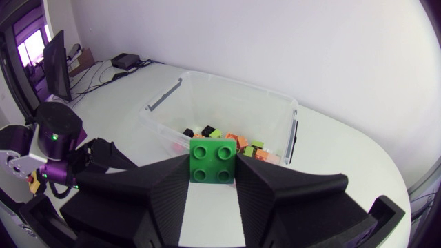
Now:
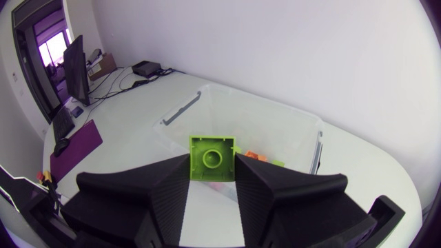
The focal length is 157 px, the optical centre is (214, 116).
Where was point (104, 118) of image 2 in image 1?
[86, 112]
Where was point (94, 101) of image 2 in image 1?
[76, 96]
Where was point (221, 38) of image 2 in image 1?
[199, 29]
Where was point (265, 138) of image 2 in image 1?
[244, 120]
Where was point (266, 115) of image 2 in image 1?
[244, 97]
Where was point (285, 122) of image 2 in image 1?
[262, 103]
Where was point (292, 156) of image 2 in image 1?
[270, 135]
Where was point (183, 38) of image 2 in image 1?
[162, 29]
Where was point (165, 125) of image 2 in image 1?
[150, 111]
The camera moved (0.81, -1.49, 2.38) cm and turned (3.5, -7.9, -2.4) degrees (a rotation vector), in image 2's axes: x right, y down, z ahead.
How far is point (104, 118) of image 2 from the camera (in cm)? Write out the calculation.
Match in image 1: (86, 112)
Lens distortion: too large to triangulate
Depth ≈ 63.2 cm
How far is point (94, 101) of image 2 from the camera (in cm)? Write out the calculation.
Match in image 1: (76, 96)
Lens distortion: too large to triangulate
Depth ≈ 78.3 cm
